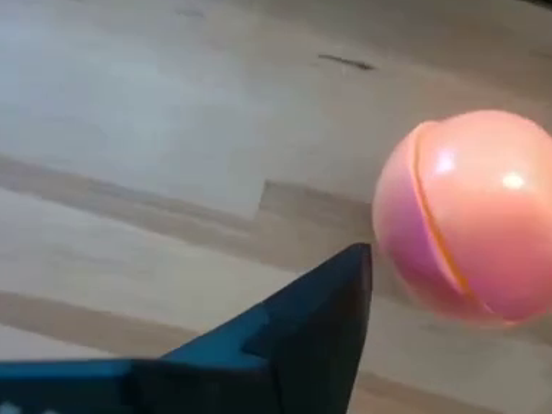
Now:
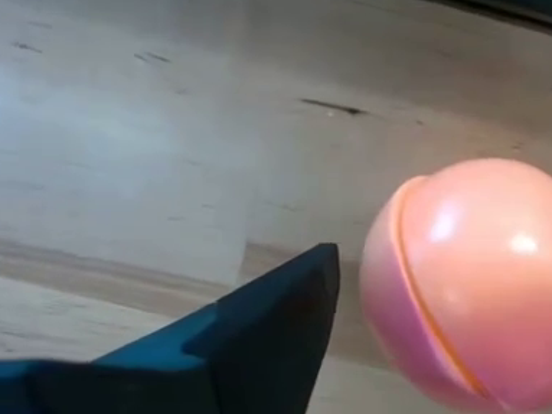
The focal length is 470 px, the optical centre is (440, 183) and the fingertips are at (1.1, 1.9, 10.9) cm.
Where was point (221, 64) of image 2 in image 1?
[250, 21]
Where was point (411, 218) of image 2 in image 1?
[426, 154]
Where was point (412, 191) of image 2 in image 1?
[426, 132]
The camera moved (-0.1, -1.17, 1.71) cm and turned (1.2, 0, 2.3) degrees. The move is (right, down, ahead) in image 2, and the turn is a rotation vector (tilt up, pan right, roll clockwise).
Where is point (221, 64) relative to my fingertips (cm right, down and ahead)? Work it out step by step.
Same point in image 1: (250, 21)
Lens distortion: small
Without the rotation = (250, 21) rotated by (-1.2, 0, -2.3) degrees = (245, 40)
Parallax in x = 245 - 221 = 24 px
Pixels from centre = 245 - 440 = -195 px
Depth = (focal length * move right - pixels from centre * move ahead) / parallax = (470 * (-0.1) - (-195) * 1.71) / 24 = (-47 - (-333.45)) / 24 = 286.45 / 24 = 11.9 cm
Right of the camera = (x - centre x) * depth / focal length = (221 - 440) * 11.9 / 470 = -5.5 cm
Down from the camera = (y - centre y) * depth / focal length = (64 - 183) * 11.9 / 470 = -3.0 cm
From the fingertips = (right, down, depth) - fingertips = (-5.5, -3.0, 11.9) - (1.1, 1.9, 10.9) = (-6.6, -4.9, 1.0) cm
Between the fingers? no
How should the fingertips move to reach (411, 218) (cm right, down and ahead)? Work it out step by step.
Same point in image 1: (426, 154)
Lens distortion: small
Without the rotation = (426, 154) rotated by (-1.2, 0, -2.3) degrees = (425, 164)
Parallax in y = 164 - 218 = -54 px
Pixels from centre = 164 - 183 = -19 px
Depth = (focal length * move down - pixels from centre * move ahead) / parallax = (470 * (-1.17) - (-19) * 1.71) / (-54) = (-549.9 - (-32.49)) / (-54) = -517.41 / (-54) = 9.6 cm
Right of the camera = (x - centre x) * depth / focal length = (411 - 440) * 9.6 / 470 = -0.6 cm
Down from the camera = (y - centre y) * depth / focal length = (218 - 183) * 9.6 / 470 = 0.7 cm
From the fingertips = (right, down, depth) - fingertips = (-0.6, 0.7, 9.6) - (1.1, 1.9, 10.9) = (-1.7, -1.2, -1.3) cm
Between the fingers? maybe
